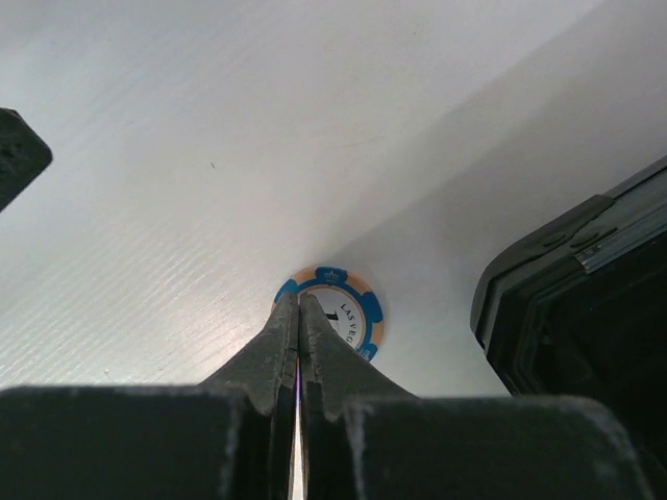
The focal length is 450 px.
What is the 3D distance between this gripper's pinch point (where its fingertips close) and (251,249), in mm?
28

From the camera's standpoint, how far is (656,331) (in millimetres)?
135

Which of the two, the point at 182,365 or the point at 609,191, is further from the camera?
the point at 182,365

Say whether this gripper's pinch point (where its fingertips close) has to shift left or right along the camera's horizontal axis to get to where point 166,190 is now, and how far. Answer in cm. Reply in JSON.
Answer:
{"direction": "left", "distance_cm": 5.1}

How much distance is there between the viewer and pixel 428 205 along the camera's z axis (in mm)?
149

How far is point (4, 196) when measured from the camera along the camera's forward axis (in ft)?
0.257

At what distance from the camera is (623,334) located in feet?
0.447

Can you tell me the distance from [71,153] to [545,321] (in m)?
0.172

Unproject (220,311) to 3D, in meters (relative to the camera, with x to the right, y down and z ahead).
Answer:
(-0.042, 0.023, 0.166)

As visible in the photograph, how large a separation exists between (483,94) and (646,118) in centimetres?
4.6

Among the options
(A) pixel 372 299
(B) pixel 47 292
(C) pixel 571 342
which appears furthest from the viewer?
(B) pixel 47 292

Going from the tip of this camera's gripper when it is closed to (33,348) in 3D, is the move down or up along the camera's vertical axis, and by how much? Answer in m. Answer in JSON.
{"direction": "down", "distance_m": 0.025}

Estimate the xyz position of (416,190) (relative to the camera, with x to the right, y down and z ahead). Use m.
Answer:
(0.027, -0.020, 0.149)

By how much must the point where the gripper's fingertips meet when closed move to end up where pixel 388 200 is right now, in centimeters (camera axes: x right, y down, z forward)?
(2.9, -3.3, 0.2)

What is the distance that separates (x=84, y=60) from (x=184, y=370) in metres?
0.124

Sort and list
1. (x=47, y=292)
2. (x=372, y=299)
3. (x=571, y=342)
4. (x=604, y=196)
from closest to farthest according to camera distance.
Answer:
(x=571, y=342), (x=604, y=196), (x=372, y=299), (x=47, y=292)

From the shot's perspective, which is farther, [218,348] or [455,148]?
[218,348]

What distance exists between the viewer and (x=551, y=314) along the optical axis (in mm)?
100

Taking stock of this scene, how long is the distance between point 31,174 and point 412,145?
0.108 metres

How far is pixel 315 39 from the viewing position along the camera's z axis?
149mm

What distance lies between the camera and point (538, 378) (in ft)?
0.334

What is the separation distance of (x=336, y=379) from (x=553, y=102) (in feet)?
0.368

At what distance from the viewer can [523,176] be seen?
143mm

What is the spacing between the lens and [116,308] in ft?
0.568

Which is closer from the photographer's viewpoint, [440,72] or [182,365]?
[440,72]

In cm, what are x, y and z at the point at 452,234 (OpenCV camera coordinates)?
(3.8, -0.5, 14.9)

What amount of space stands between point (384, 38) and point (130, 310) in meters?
0.136
